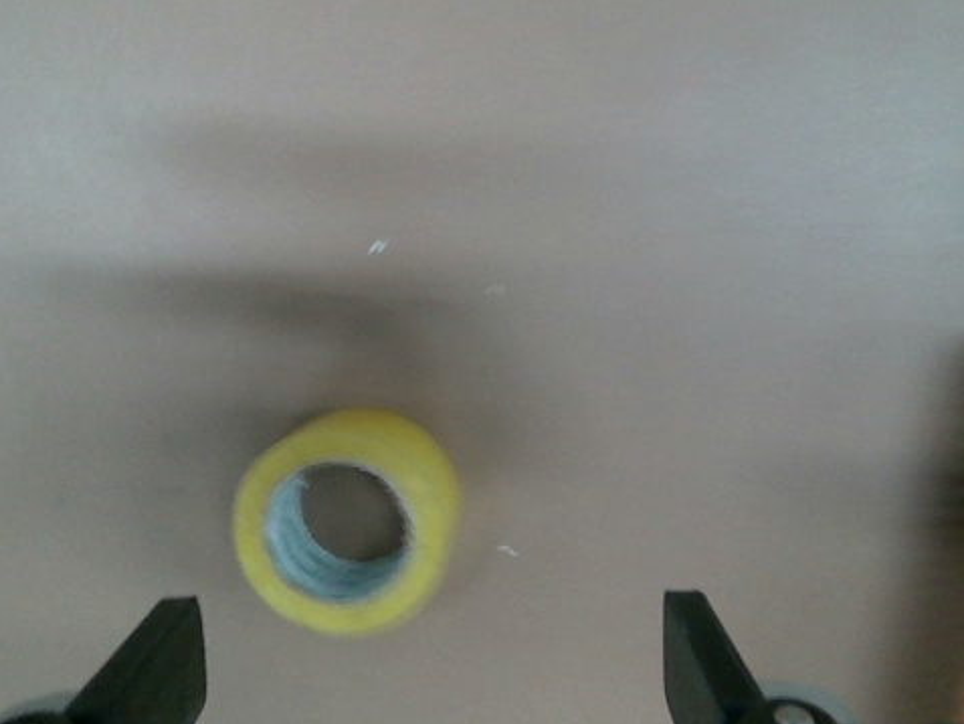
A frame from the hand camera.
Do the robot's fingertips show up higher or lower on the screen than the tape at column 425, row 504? lower
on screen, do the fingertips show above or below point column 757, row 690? above
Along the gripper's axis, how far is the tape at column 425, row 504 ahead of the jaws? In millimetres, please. 211
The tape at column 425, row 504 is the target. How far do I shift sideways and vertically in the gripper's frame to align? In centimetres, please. left: 1.7 / down: 5.3
